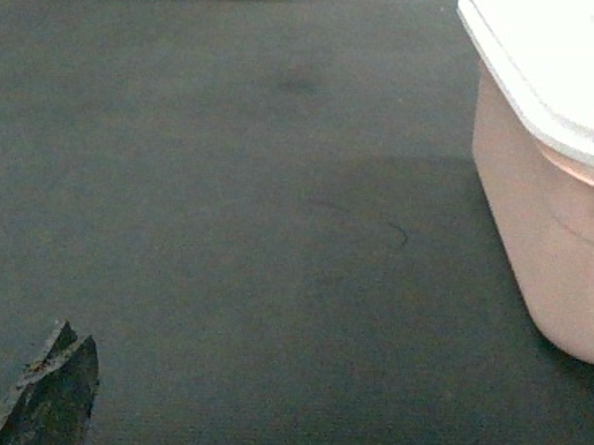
Query: What's the depth to the point at (104, 141) in cm? Answer in JSON.
Result: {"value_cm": 64.2}
Query: checking depth order, the point at (431, 76) or the point at (183, 207) nearer the camera? Answer in JSON.
Result: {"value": "point at (183, 207)"}
Query: Measure how far the point at (432, 225) and the point at (183, 207) are from each other. Report lengths in cm. Answer in JSON.
Result: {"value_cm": 20.3}
Query: In this image, is the point at (432, 225) over 30 cm away from the camera? Answer in JSON.
Result: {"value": true}
Query: Quick one: depth of the point at (316, 269) in cm? Answer in JSON.
Result: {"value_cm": 47.1}
Query: Let me know the depth of the point at (339, 330). Report lengths in cm. Answer in JSON.
Result: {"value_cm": 41.9}
Query: Estimate depth: the point at (392, 222). Report lengths in cm. Answer in JSON.
Result: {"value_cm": 52.4}
